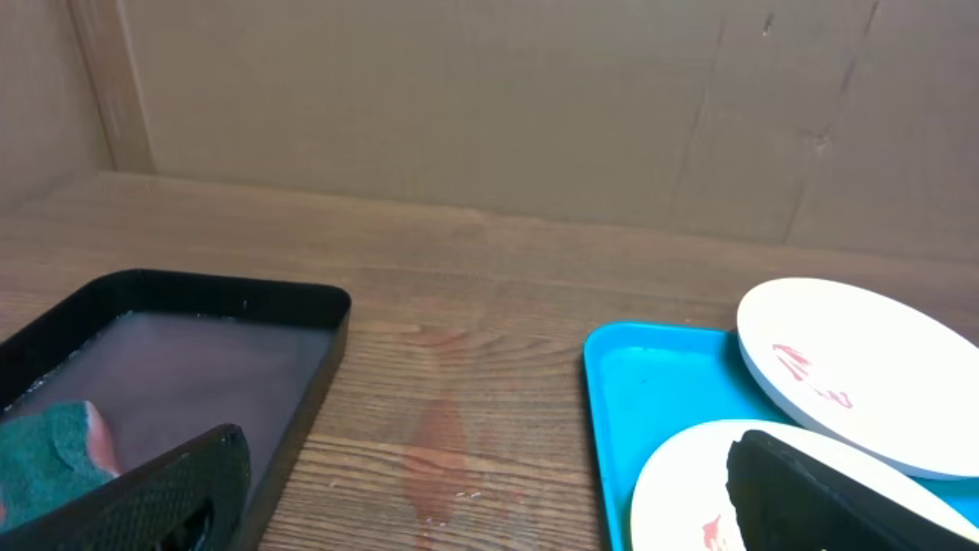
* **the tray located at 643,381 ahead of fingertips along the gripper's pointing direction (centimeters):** 22.4
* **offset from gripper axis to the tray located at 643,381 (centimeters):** right 11.3, down 15.8
